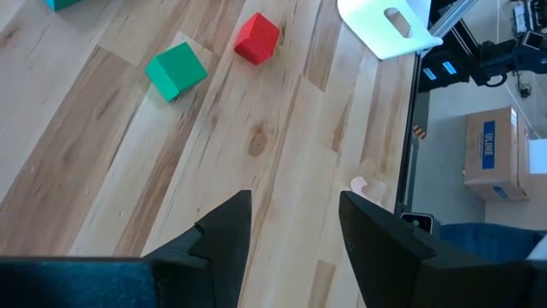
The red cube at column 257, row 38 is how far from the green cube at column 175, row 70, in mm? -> 89 mm
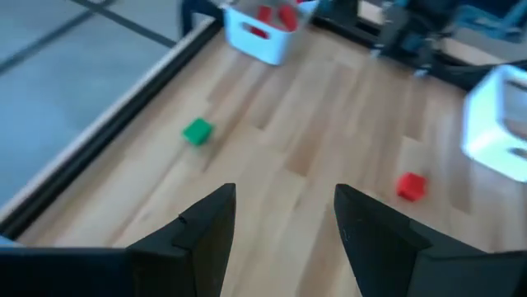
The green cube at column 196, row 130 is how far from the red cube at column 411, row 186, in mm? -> 333 mm
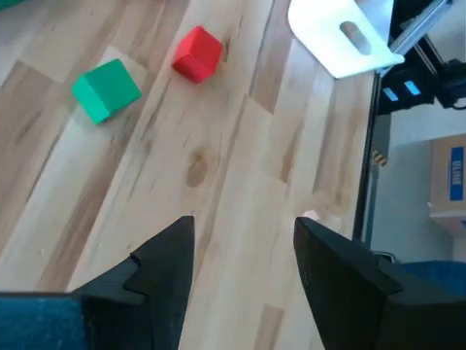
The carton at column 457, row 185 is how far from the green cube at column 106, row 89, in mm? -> 3348 mm
